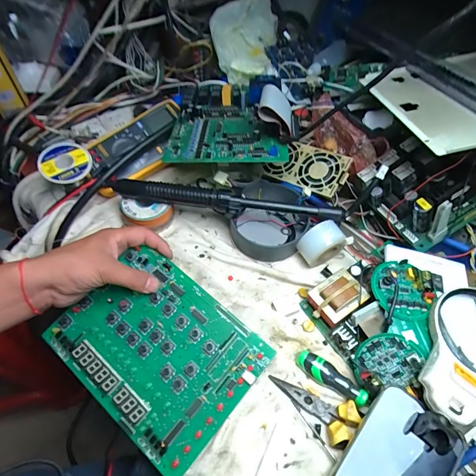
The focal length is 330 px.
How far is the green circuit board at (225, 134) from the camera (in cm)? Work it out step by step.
Opposite edges: (164, 147), (288, 147)
Real span ≈ 17.1 cm
Apparent span = 288 - 164 = 124 px
Distance = focal length * real span / apparent span = 330 * 17.1 / 124 = 45.5 cm
